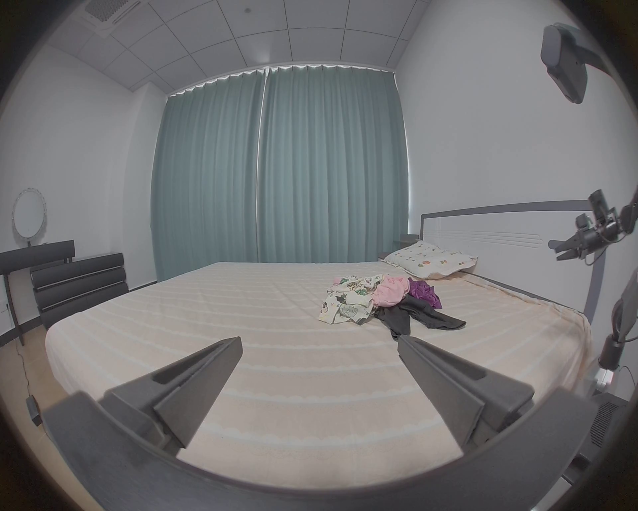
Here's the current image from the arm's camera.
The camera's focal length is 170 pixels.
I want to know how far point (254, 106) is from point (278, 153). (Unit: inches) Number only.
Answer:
29.5
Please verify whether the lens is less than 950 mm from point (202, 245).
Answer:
no
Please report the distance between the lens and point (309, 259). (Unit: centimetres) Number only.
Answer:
188.7
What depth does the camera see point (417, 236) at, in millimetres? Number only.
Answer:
1604
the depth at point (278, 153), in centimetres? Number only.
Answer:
170.5
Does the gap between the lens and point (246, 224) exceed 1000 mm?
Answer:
yes
